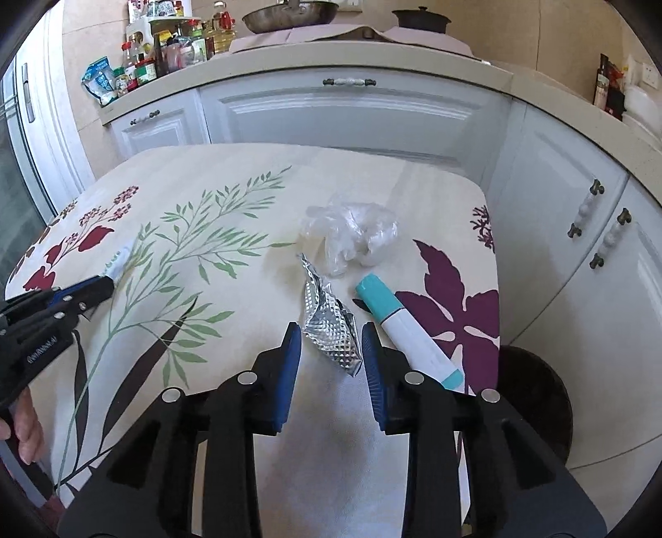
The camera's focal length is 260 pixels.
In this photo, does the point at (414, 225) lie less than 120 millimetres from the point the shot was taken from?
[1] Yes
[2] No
2

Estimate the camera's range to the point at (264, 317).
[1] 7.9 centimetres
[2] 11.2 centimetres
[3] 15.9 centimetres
3

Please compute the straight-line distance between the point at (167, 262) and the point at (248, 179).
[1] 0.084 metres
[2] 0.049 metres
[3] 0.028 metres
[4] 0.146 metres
4

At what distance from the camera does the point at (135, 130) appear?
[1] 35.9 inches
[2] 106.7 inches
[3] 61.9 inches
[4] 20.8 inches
4

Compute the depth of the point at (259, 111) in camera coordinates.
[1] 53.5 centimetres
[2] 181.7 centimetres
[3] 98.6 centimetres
1

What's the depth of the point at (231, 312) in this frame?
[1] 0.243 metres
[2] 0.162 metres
2

